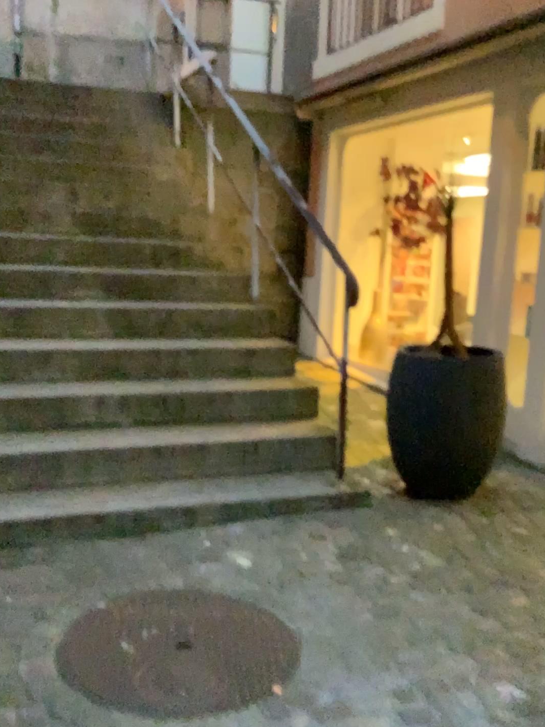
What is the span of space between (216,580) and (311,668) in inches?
24.7

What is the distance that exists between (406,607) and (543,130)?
2.73 metres

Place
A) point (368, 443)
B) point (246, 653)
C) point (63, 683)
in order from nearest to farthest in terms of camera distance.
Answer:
point (63, 683)
point (246, 653)
point (368, 443)

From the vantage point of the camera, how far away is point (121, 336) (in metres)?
4.22

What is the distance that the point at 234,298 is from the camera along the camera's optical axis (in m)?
4.73

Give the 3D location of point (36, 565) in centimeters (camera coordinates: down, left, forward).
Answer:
(73, 86, 295)

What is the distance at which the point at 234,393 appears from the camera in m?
4.13

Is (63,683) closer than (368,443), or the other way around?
(63,683)

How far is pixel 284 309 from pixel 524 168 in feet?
4.91

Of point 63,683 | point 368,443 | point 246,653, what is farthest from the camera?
point 368,443

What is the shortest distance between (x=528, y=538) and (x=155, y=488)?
1.57 metres

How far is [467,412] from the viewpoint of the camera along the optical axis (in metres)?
3.62

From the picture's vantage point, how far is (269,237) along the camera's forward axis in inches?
184

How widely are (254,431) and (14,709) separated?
1.90 meters

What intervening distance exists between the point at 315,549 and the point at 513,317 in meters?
1.93

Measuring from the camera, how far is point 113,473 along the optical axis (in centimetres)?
353

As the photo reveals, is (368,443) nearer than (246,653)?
No

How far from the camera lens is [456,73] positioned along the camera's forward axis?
4711mm

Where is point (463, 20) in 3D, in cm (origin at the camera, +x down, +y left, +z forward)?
(-196, -109, 473)

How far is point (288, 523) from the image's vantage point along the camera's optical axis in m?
3.43

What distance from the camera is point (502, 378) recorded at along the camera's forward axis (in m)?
3.80

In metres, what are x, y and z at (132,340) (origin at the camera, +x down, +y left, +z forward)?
(-0.12, 0.72, 4.21)
